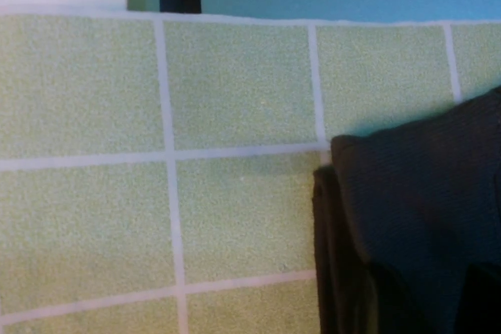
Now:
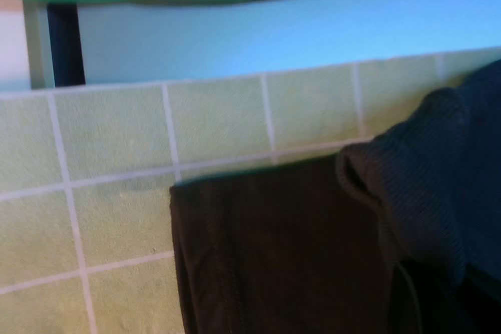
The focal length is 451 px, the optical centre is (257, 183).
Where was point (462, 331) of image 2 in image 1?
on the gripper
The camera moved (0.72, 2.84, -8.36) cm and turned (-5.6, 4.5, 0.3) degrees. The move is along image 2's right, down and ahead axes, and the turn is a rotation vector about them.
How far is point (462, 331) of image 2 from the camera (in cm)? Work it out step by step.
Same point in image 1: it moves with the camera, so can't triangulate
Depth ≈ 8.7 cm
